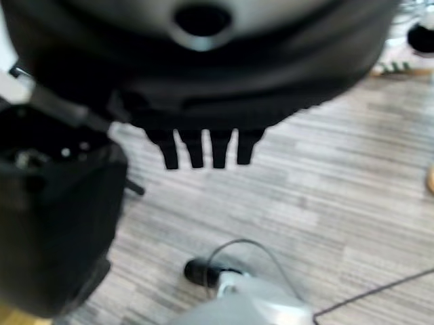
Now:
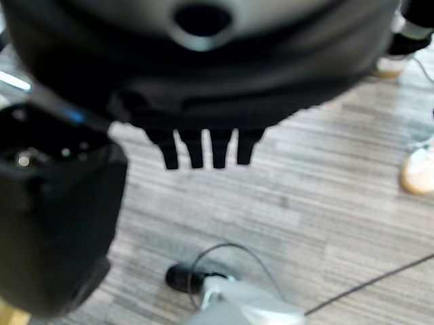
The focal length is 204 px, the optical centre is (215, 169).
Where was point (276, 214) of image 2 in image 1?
[293, 215]
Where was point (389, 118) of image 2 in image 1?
[417, 118]
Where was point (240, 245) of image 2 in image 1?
[256, 243]
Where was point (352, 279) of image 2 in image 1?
[370, 282]
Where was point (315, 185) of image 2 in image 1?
[335, 186]
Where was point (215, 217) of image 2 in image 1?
[233, 215]
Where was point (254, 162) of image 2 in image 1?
[271, 162]
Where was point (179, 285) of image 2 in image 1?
[196, 278]
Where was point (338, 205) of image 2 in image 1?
[359, 207]
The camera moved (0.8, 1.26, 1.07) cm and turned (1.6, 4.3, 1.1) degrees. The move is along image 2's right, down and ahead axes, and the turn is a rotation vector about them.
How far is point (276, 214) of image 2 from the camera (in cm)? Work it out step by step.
Same point in image 1: (293, 215)
Lens distortion: small
Corrected for the turn = (293, 215) rotated by (-1.6, -4.3, -1.1) degrees = (277, 218)
Shift in y = 218 - 214 = 4 px, too small to triangulate
Estimated depth ≈ 54.6 cm
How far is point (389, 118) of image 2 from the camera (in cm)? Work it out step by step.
Same point in image 1: (417, 118)
Lens distortion: small
Corrected for the turn = (417, 118) rotated by (-1.6, -4.3, -1.1) degrees = (387, 124)
Shift in y = 124 - 118 = 6 px, too small to triangulate
Estimated depth ≈ 60.0 cm
